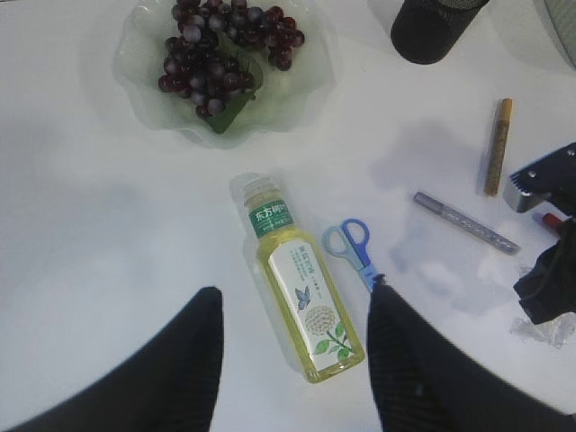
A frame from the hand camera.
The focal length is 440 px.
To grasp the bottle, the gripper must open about 5.7 cm.
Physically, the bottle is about 20.0 cm in length.
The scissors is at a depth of 48.7 cm.
